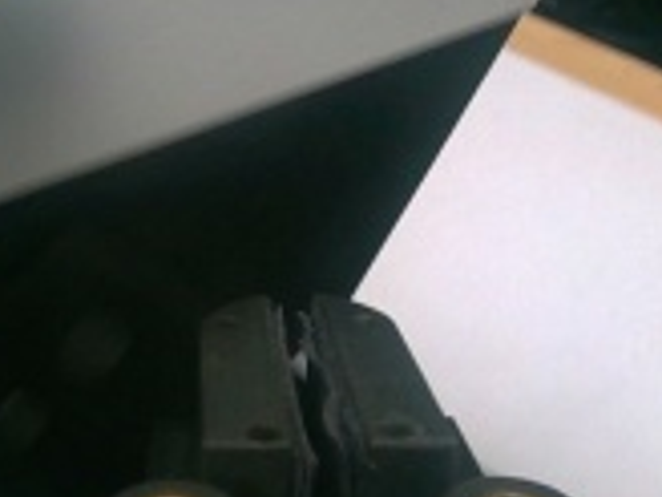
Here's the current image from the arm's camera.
[INFO] the surface at (x=486, y=98) depth from viewpoint: 0.401 meters.
[INFO] the surface at (x=643, y=365) range from camera: 0.281 meters.
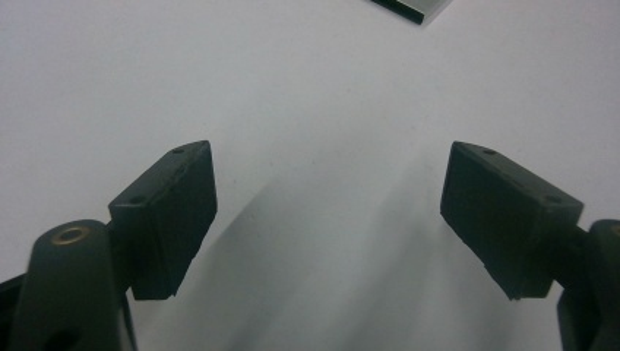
[INFO] the surface at (x=236, y=100) depth from viewpoint: 0.135 meters.
[INFO] the surface at (x=423, y=138) range from camera: 0.126 meters.
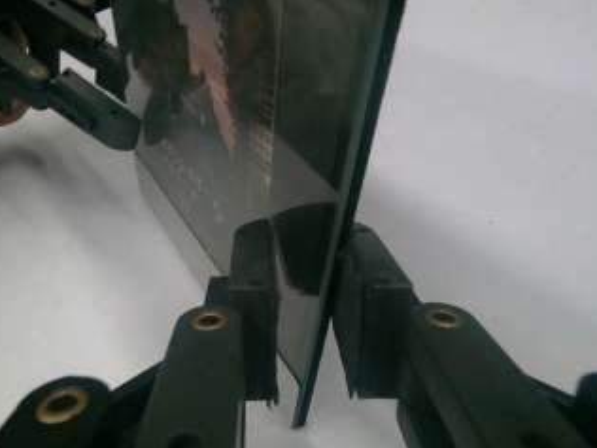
[INFO] the surface at (x=450, y=63) depth from viewpoint: 0.288 meters.
[INFO] the surface at (x=359, y=208) range from camera: 0.204 meters.
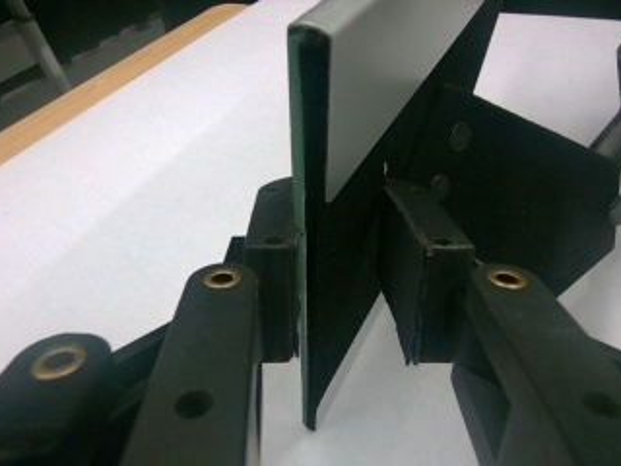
[INFO] the surface at (x=573, y=32) depth from viewpoint: 0.396 meters.
[INFO] the surface at (x=282, y=331) range from camera: 0.087 meters.
